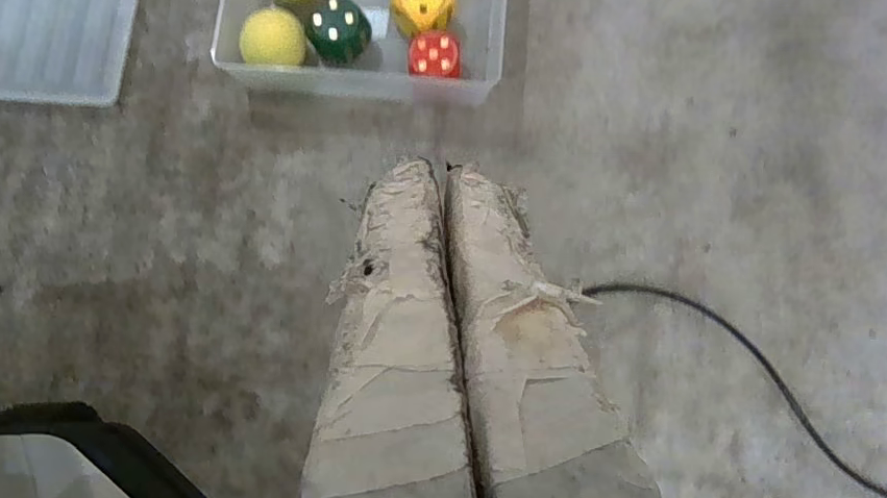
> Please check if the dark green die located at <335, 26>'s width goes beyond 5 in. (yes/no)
no
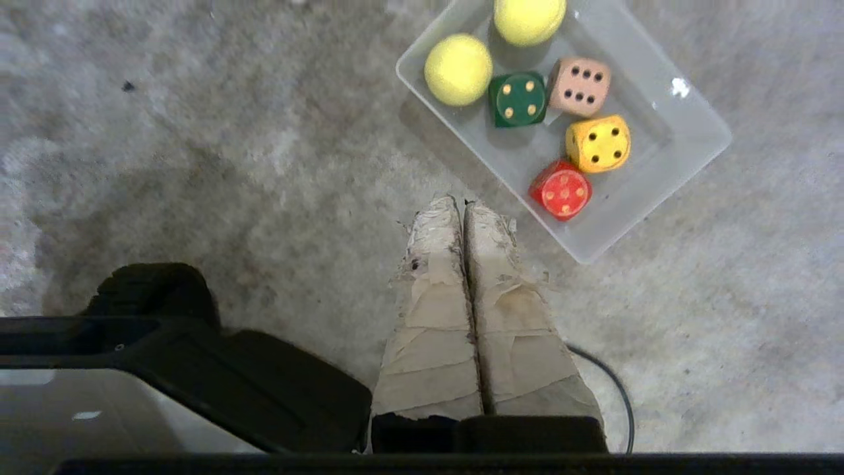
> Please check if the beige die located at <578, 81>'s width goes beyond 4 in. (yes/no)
no
